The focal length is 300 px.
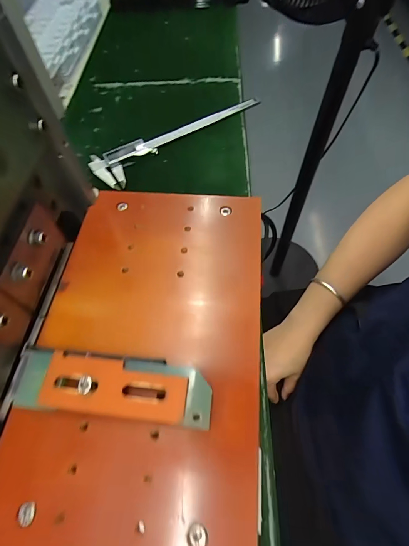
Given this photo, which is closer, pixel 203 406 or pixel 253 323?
pixel 203 406

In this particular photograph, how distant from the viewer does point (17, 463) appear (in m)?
0.157

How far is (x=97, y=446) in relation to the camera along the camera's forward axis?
162 millimetres

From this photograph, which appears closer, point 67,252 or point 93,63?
point 67,252

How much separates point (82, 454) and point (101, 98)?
543 mm

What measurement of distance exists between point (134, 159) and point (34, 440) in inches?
14.23

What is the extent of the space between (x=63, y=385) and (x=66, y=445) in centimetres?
3.2

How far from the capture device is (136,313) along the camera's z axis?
0.198 meters

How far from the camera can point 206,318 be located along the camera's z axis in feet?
0.640

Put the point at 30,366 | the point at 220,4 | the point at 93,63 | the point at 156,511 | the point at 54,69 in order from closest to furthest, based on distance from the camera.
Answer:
the point at 156,511 → the point at 30,366 → the point at 54,69 → the point at 93,63 → the point at 220,4

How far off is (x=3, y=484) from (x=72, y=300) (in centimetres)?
10.4

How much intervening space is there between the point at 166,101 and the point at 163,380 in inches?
20.34

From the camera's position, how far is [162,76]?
734 millimetres

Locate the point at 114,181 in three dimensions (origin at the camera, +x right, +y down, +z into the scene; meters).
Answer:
(-0.122, -0.123, 0.405)

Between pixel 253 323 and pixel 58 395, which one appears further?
pixel 253 323

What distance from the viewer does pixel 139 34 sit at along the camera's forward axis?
2.052 ft

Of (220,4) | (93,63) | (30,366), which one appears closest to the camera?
(30,366)

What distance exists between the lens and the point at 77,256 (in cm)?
21.9

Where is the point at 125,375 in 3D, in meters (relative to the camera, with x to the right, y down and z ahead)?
(-0.044, 0.057, 0.167)

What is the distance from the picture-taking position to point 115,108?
509 mm

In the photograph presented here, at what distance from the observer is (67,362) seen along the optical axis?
0.560 feet

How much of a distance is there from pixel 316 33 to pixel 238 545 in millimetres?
726

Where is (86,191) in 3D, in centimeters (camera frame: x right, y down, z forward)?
(-9.7, -6.6, 24.6)
